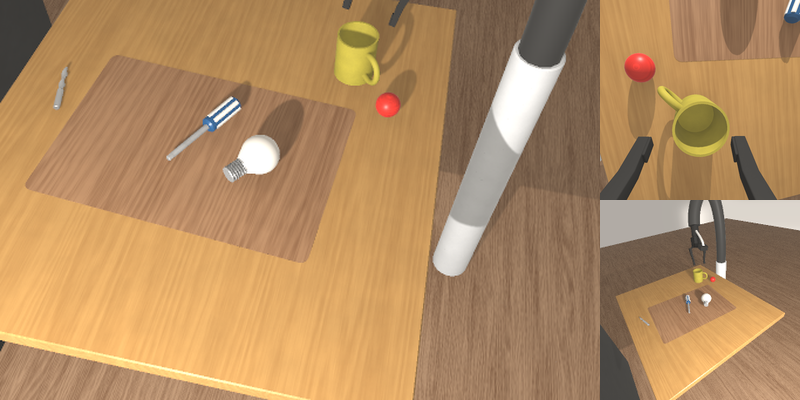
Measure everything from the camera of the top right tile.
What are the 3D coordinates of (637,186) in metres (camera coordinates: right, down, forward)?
(-0.107, 0.149, 0.252)

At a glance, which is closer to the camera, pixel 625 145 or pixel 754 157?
pixel 625 145

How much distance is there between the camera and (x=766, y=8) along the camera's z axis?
23.7 centimetres

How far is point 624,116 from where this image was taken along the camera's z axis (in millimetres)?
234

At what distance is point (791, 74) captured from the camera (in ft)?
0.846

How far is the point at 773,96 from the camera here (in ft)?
0.850

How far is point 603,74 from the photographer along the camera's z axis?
22.2 centimetres

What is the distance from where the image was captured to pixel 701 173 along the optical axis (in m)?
0.263

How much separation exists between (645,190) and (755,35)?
1.062 feet

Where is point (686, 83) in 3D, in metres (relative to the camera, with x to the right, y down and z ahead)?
(-0.022, -0.027, 0.238)

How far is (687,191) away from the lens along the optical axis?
0.264 metres

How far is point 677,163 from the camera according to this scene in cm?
25.5

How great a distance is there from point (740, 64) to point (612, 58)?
0.198 meters

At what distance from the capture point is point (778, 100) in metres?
0.261

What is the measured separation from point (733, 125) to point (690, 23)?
182 millimetres

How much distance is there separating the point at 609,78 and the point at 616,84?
0.47 inches

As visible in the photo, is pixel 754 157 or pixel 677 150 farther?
pixel 754 157

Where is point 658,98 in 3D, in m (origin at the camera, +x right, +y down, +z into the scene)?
(-0.067, -0.002, 0.236)

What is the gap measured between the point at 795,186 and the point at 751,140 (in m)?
0.147

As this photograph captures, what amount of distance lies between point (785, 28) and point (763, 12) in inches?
1.78
